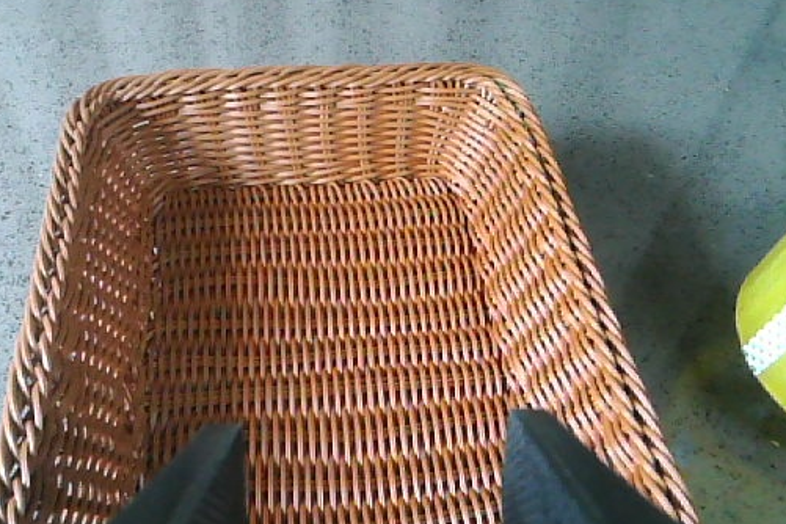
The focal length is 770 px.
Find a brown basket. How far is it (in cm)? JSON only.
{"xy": [338, 261], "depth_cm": 41.4}
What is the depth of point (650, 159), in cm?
49.6
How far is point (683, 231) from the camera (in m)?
0.46
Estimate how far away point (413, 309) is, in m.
0.40
